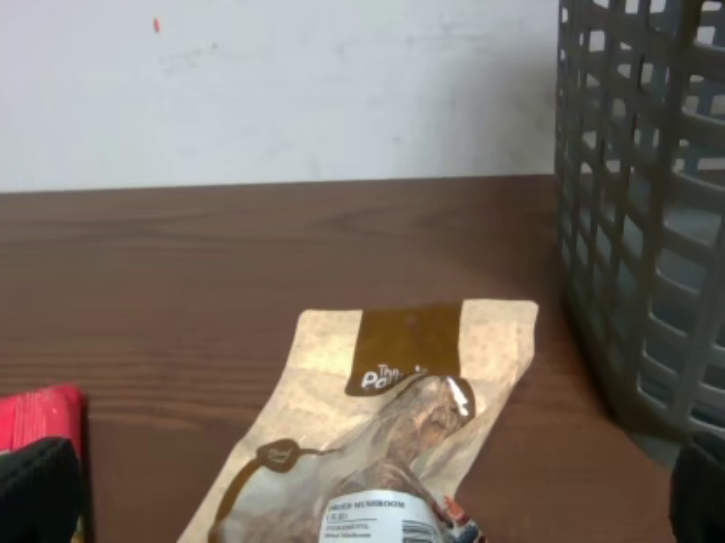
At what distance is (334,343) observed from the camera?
0.370 metres

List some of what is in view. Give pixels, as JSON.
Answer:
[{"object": "clear-fronted mushroom pouch", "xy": [379, 479]}]

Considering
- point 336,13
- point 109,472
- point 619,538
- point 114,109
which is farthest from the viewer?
point 114,109

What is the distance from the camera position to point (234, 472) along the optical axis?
11.48 inches

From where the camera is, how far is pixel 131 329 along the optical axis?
1.342ft

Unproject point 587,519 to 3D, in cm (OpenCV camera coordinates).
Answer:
(10.6, 11.7, 26.9)

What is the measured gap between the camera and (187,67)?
1.851 feet

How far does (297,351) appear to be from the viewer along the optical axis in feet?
1.220

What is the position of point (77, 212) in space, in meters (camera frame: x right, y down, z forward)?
(-0.299, -0.062, 0.585)

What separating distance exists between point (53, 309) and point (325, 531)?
0.323m

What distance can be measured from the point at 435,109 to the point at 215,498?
0.439 metres

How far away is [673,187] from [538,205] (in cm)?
35.2

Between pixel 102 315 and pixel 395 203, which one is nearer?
pixel 102 315

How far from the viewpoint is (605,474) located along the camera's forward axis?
0.291 metres

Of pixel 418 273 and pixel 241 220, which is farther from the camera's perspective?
pixel 241 220

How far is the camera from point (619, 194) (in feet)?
0.865

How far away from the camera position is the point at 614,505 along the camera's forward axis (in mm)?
276

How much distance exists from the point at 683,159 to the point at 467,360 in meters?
0.155
